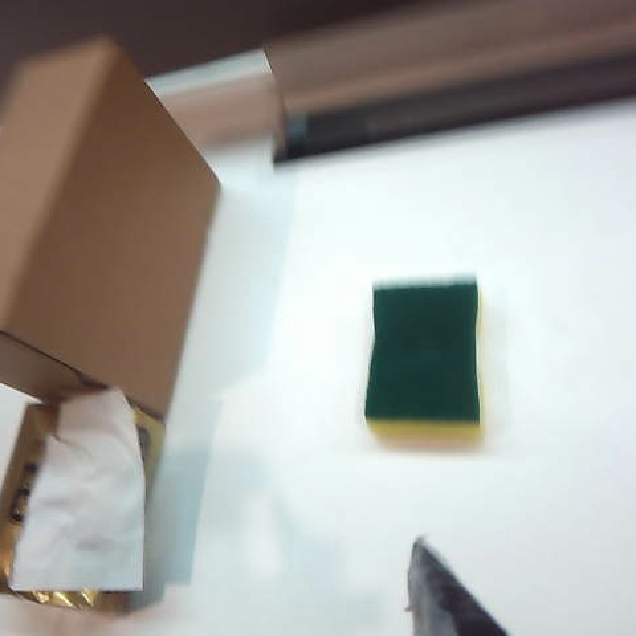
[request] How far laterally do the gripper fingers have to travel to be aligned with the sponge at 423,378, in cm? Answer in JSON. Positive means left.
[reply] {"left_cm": -10.9}
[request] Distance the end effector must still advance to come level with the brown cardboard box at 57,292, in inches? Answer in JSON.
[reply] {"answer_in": 10.3}
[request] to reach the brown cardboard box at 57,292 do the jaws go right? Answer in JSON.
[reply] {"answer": false}
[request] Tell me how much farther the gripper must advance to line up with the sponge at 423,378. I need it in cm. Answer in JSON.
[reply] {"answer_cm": 24.6}
